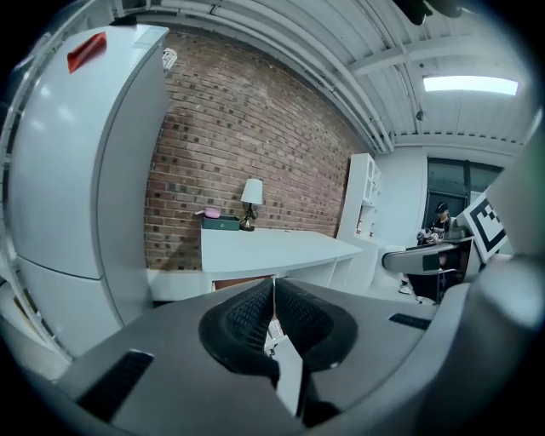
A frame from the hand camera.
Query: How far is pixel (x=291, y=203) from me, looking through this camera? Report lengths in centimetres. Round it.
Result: Roughly 137 centimetres.
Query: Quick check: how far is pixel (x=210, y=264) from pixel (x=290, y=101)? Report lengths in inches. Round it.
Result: It comes to 65 inches.
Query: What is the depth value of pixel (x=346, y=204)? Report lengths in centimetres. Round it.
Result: Approximately 186 centimetres.
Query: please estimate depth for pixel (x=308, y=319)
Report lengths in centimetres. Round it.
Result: I'd say 6 centimetres.
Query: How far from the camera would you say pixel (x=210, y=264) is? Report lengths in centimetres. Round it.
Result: Roughly 42 centimetres.
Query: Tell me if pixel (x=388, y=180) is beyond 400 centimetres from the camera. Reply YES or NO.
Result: NO.
